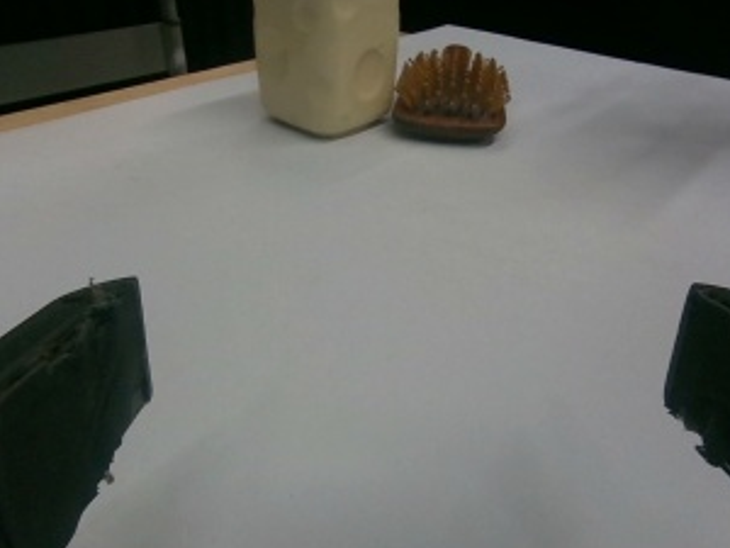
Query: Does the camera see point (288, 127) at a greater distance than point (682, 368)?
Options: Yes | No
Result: Yes
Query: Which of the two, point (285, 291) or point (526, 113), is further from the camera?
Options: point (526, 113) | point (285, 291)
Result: point (526, 113)
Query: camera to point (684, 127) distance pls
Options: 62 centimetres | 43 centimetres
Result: 43 centimetres
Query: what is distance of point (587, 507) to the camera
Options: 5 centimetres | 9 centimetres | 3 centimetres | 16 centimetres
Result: 16 centimetres
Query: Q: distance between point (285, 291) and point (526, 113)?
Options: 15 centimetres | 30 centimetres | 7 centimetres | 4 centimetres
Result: 30 centimetres
